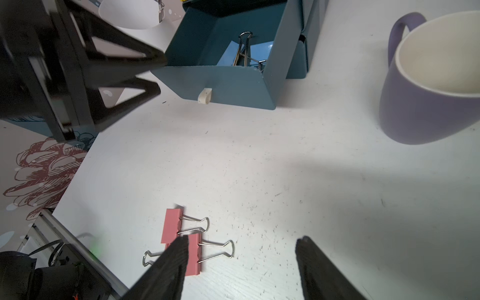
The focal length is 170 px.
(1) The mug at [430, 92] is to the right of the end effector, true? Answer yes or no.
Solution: Yes.
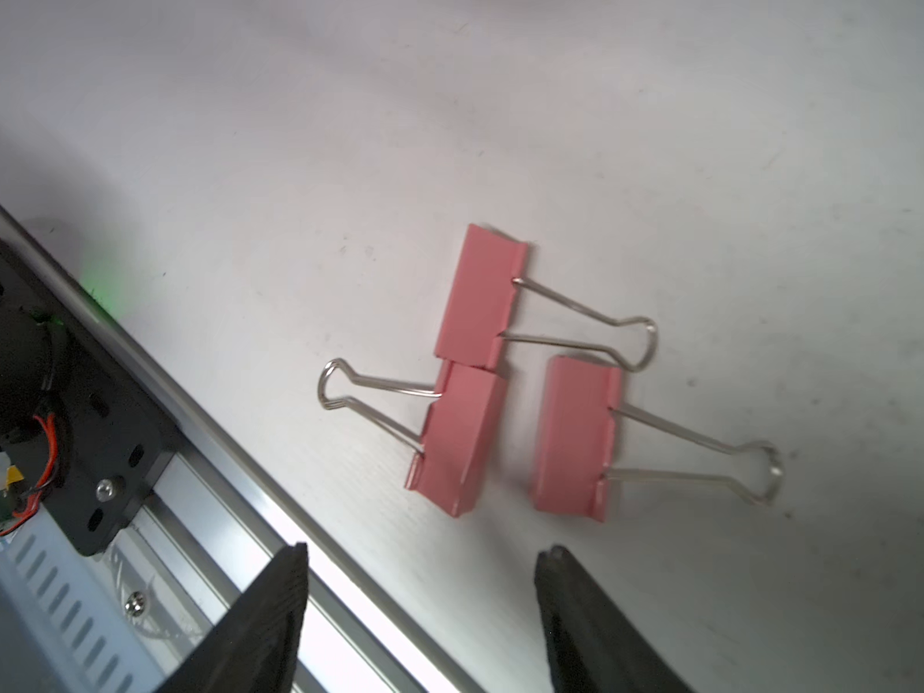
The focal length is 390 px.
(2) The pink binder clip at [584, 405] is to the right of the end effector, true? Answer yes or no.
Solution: Yes.
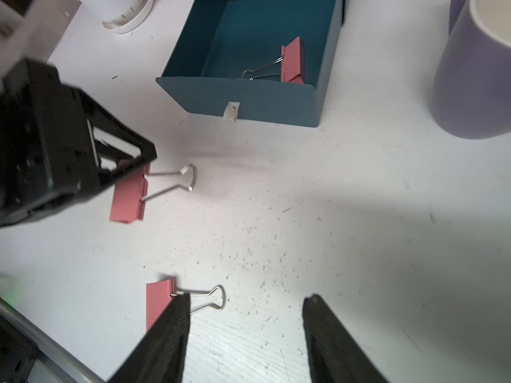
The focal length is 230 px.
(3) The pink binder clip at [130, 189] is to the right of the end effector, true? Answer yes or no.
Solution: No.
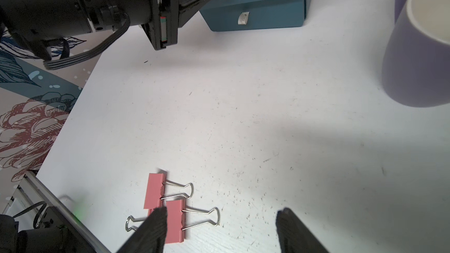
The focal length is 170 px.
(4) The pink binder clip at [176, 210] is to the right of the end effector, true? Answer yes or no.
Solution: No.
